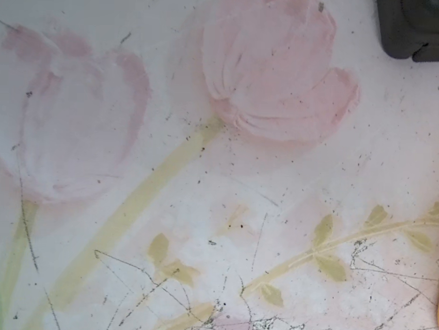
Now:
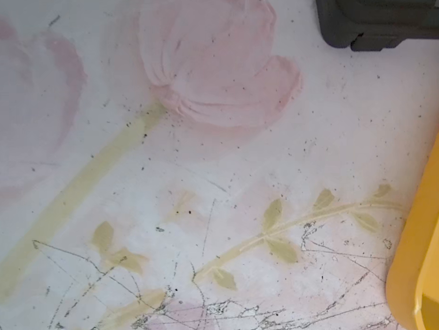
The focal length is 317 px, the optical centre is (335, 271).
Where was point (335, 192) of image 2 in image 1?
[388, 209]
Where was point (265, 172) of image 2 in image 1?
[317, 187]
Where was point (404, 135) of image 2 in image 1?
out of view
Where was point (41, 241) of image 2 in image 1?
[101, 251]
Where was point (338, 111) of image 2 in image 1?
[395, 124]
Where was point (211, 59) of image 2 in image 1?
[271, 72]
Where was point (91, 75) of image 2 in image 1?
[156, 90]
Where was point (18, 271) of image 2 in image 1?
[79, 279]
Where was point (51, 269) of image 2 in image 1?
[110, 279]
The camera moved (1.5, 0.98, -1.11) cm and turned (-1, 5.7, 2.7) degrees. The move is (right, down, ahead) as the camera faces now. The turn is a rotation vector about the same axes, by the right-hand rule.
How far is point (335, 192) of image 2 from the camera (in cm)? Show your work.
In image 1: (388, 209)
Lens distortion: small, but non-square pixels can throw off triangulation
Estimated depth ≈ 26.9 cm
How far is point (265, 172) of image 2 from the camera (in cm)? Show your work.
In image 1: (317, 187)
Lens distortion: small, but non-square pixels can throw off triangulation
Estimated depth ≈ 24.7 cm
